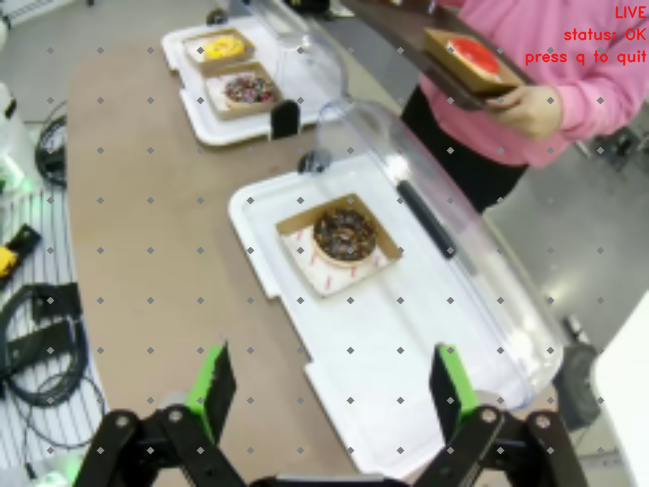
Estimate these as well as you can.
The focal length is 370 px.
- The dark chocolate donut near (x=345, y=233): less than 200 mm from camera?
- No.
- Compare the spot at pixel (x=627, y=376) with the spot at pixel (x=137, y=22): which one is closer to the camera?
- The spot at pixel (x=627, y=376).
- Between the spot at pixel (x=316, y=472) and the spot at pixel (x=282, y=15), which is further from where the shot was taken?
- The spot at pixel (x=282, y=15).
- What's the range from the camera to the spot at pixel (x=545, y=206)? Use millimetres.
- Roughly 2078 mm.
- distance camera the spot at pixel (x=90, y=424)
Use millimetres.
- Roughly 475 mm.
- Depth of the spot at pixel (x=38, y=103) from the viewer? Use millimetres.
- Roughly 1650 mm.
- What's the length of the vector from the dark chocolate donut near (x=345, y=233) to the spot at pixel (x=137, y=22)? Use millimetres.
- Roughly 2859 mm.
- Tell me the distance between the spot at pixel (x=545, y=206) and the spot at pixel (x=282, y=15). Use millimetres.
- Roughly 2149 mm.
